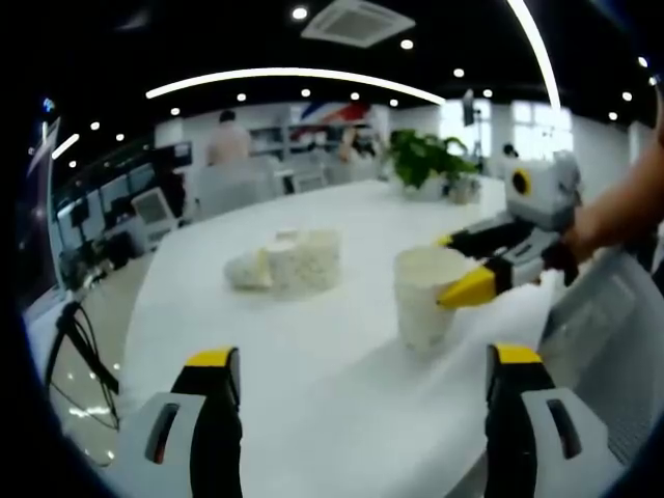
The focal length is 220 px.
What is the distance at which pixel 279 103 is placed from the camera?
4201 millimetres

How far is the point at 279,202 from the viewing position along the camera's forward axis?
102.3 centimetres

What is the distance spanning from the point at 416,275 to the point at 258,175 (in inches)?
44.87

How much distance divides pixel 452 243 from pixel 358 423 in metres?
0.207

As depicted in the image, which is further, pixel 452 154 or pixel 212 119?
pixel 212 119

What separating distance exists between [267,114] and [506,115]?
565.3 cm

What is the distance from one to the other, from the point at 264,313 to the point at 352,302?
5.42 inches

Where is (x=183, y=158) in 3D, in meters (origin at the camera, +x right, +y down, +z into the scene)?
(-2.235, -1.261, 2.025)

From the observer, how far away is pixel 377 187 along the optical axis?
3.943ft

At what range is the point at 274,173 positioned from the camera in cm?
111.7

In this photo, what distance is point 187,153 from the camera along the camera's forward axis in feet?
6.838

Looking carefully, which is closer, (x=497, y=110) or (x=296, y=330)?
(x=296, y=330)

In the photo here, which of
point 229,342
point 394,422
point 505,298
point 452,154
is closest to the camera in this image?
point 394,422

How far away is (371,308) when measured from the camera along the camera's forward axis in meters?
0.313

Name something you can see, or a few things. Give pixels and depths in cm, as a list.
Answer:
- potted plant (427, 161): 76.1 cm
- single upright paper cup (425, 296): 17.3 cm
- long white desk (310, 414): 17.1 cm

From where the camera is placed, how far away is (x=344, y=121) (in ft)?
17.320

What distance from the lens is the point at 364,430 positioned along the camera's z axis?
15.5 cm

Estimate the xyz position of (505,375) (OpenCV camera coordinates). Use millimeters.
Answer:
(60, 48, 63)
